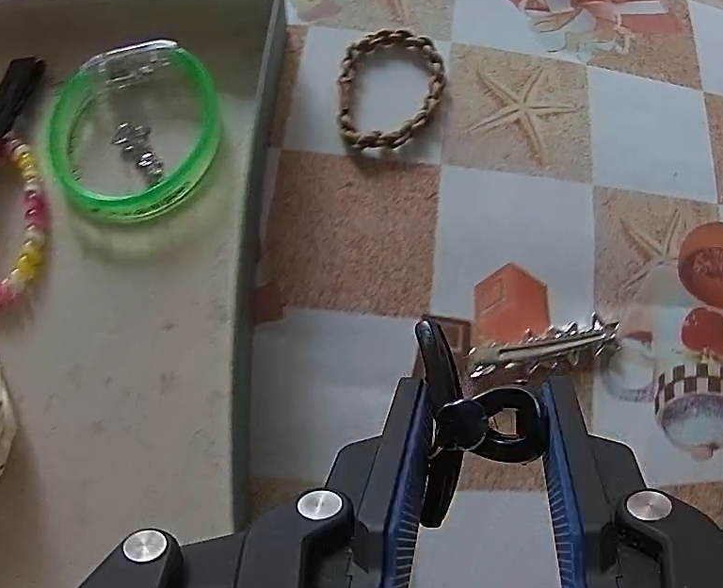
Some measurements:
depth at pixel (x=92, y=142): 9.0 inches
depth at pixel (x=122, y=458): 8.1 inches
depth at pixel (x=405, y=236): 9.0 inches
